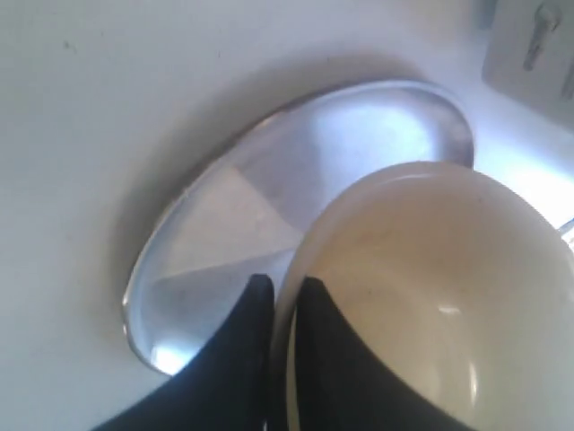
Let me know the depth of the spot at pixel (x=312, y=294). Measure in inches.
4.2 in.

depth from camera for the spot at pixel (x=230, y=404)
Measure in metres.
0.065 m.

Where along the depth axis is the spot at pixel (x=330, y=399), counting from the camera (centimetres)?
6.7 cm.

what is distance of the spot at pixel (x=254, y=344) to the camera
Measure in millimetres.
84 mm.

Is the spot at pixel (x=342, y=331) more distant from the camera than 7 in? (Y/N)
N.

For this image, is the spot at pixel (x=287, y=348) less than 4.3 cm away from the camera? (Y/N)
N.

